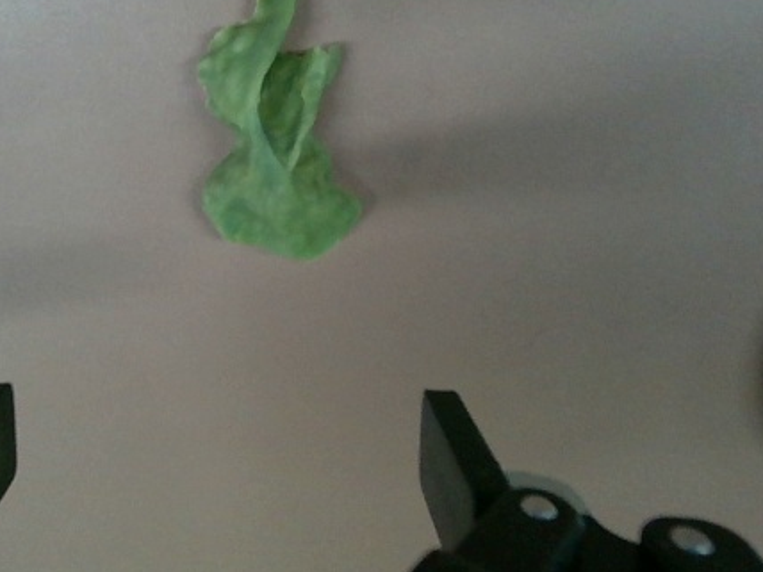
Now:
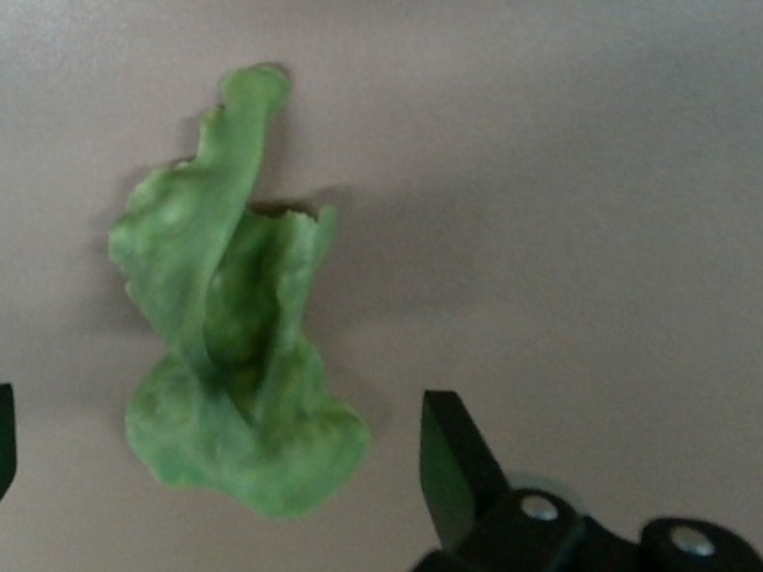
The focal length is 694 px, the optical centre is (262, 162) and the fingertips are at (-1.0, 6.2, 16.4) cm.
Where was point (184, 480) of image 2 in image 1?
[239, 235]
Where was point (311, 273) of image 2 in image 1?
[324, 84]
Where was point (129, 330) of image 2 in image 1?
[206, 135]
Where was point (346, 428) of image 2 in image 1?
[345, 197]
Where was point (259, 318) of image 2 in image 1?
[290, 111]
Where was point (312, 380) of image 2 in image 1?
[323, 171]
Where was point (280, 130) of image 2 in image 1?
[305, 2]
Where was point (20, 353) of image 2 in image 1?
[135, 149]
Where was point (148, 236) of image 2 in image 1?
[224, 60]
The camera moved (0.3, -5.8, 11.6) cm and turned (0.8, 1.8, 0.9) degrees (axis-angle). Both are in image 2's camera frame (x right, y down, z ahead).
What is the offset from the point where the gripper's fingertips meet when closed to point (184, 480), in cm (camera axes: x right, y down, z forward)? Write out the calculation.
In image 1: (239, 235)
Lens distortion: small
Without the rotation = (239, 235) rotated by (-0.8, -1.8, -0.9) degrees = (218, 245)
Parallax in y = 245 − 480 = -235 px
Pixels from centre = 245 − 162 = 83 px
Depth = (focal length × move down − pixels from centre × move ahead) ÷ parallax = (694 × (-5.8) − 83 × 11.6) ÷ (-235) = (-4025.2 − 962.8) ÷ (-235) = -4988 ÷ (-235) = 21.2 cm
Right of the camera = (x − centre x) × depth ÷ focal length = (184 − 262) × 21.2 ÷ 694 = -2.4 cm
Down from the camera = (y − centre y) × depth ÷ focal length = (480 − 162) × 21.2 ÷ 694 = 9.7 cm
From the fingertips = (right, down, depth) − fingertips = (-2.4, 9.7, 21.2) − (-1.0, 6.2, 16.4) = (-1.4, 3.5, 4.8) cm
Would closing now pinch that exact spot? no
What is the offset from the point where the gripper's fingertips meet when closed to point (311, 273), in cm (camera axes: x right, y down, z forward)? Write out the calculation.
In image 1: (324, 84)
Lens distortion: small
Without the rotation = (324, 84) rotated by (-0.8, -1.8, -0.9) degrees = (301, 93)
Parallax in y = 93 − 273 = -180 px
Pixels from centre = 93 − 162 = -69 px
Depth = (focal length × move down − pixels from centre × move ahead) ÷ parallax = (694 × (-5.8) − (-69) × 11.6) ÷ (-180) = (-4025.2 − (-800.4)) ÷ (-180) = -3224.8 ÷ (-180) = 17.9 cm
Right of the camera = (x − centre x) × depth ÷ focal length = (311 − 262) × 17.9 ÷ 694 = 1.3 cm
Down from the camera = (y − centre y) × depth ÷ focal length = (273 − 162) × 17.9 ÷ 694 = 2.9 cm
From the fingertips = (right, down, depth) − fingertips = (1.3, 2.9, 17.9) − (-1.0, 6.2, 16.4) = (2.3, -3.3, 1.5) cm
Would closing now pinch that exact spot? no
